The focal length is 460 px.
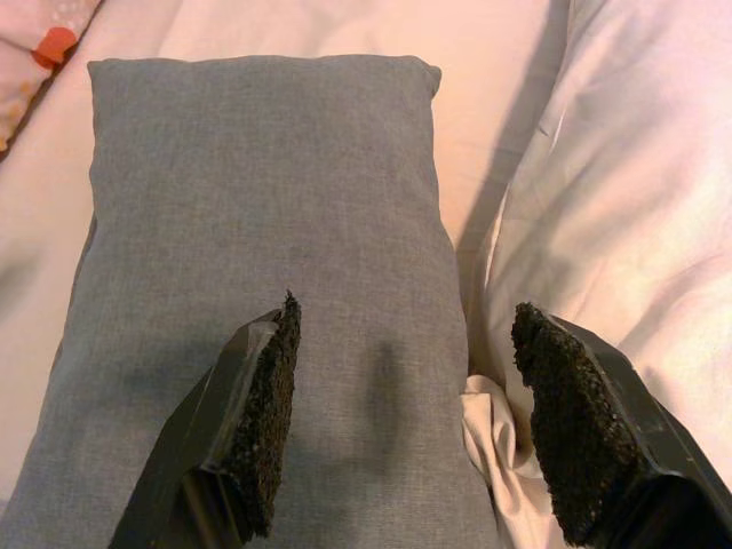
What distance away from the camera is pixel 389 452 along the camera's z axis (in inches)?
7.63

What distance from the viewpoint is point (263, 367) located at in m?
0.085

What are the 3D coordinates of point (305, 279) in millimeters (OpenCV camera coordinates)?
(-27, 5, 223)

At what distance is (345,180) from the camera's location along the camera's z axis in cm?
25.3

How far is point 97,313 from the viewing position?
0.759ft

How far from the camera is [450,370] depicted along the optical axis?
0.721 feet

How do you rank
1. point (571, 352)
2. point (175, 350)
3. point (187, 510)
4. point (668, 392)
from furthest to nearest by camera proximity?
point (175, 350) > point (668, 392) > point (571, 352) > point (187, 510)

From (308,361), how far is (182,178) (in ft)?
0.415

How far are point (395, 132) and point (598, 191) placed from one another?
12.1cm

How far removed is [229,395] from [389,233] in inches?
6.83

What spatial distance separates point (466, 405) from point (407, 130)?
168 mm

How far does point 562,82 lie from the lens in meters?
0.330

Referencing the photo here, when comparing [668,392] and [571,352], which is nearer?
[571,352]

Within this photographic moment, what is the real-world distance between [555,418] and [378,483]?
11.7 cm

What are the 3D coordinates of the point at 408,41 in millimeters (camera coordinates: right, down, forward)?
(49, -232, 471)

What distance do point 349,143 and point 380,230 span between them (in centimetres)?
6.0

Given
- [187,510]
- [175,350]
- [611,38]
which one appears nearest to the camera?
[187,510]

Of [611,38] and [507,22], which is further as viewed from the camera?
[507,22]

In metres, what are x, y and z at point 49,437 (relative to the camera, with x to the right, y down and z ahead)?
(-0.144, 0.078, 0.214)

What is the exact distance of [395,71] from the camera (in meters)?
0.326

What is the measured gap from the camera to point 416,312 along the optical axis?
226mm

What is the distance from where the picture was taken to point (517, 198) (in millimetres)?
301
